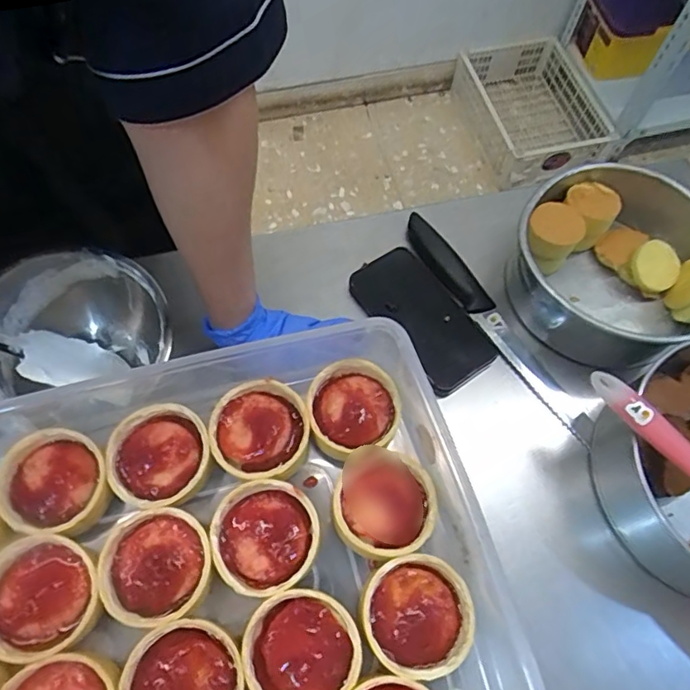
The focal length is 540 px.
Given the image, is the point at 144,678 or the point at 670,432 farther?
the point at 670,432

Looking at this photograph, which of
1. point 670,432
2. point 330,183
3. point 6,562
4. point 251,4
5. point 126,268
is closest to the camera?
point 251,4

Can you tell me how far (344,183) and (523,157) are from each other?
491mm

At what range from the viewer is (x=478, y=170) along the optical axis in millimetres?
1597

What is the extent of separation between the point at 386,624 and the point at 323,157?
1.467 m

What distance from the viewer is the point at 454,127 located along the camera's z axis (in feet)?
5.376

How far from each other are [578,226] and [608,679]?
0.380 metres

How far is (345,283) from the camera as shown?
540mm

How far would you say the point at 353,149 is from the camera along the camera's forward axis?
5.284 feet

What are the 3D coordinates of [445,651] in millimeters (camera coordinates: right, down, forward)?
(60, 184, 320)

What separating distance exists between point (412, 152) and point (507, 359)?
1249 mm

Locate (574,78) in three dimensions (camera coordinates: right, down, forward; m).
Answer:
(0.669, -0.775, 1.598)

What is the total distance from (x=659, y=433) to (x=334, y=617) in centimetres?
26.5

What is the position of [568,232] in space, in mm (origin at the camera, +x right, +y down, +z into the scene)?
(214, -107, 521)

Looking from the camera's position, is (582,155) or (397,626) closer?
(397,626)

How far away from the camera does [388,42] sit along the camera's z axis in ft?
4.812

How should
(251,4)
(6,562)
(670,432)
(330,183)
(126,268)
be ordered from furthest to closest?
(330,183) > (126,268) > (670,432) > (6,562) > (251,4)

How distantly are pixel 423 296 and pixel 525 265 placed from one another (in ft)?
0.316

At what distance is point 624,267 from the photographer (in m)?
0.537

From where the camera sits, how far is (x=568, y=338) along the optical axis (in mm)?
489

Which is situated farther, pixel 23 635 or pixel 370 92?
pixel 370 92

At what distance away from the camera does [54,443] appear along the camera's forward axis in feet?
1.184

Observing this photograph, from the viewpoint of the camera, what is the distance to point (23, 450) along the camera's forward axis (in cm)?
35.2
